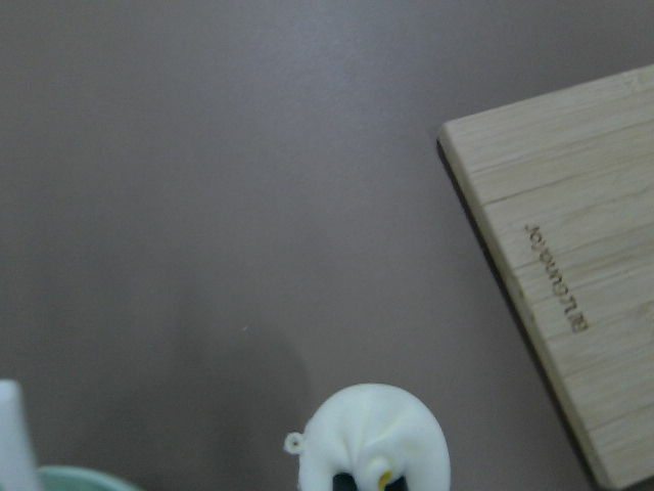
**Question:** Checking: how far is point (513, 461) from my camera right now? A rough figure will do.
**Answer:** About 27cm.

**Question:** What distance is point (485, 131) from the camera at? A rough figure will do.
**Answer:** I'd say 32cm.

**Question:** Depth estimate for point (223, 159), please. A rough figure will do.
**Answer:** I'd estimate 32cm.

